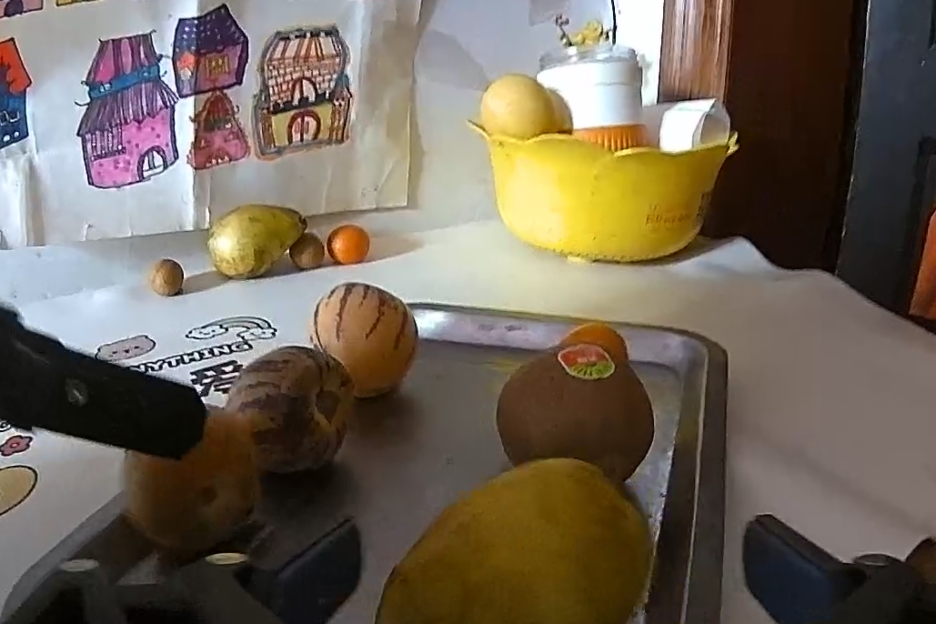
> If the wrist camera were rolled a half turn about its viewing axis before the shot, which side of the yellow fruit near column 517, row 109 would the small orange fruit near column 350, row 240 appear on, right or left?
right
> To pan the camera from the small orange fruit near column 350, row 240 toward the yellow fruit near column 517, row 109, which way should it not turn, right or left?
left
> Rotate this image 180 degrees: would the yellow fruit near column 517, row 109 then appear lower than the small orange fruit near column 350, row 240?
yes
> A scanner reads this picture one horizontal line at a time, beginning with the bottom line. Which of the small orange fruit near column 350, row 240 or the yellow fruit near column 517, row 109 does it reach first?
the small orange fruit
